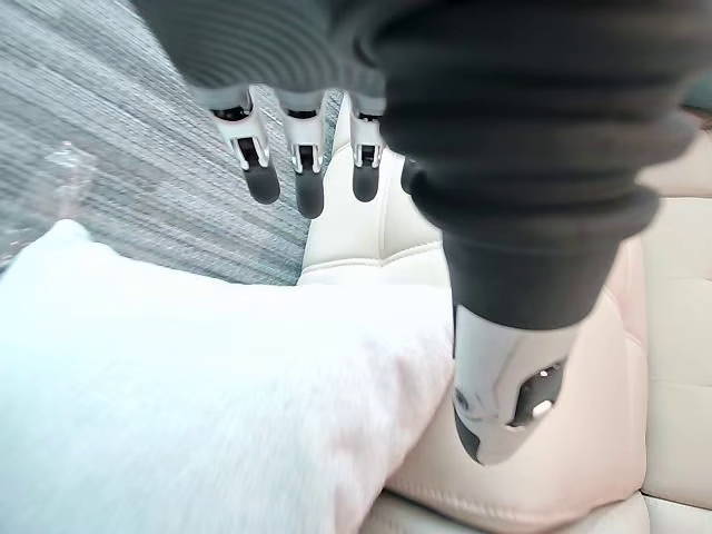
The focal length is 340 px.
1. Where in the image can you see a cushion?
(168, 413)
